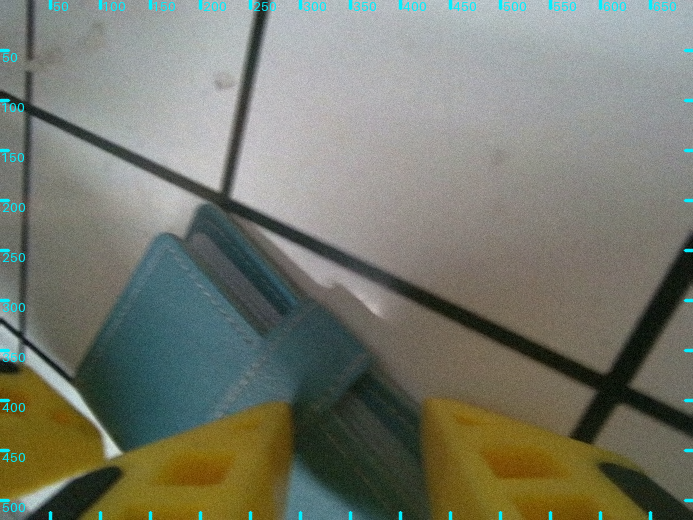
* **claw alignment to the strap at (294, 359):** Left by 0.014 m, up by 0.011 m
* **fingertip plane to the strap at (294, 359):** 0.008 m
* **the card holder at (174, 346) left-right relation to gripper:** Left
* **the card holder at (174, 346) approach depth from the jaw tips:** 0.019 m
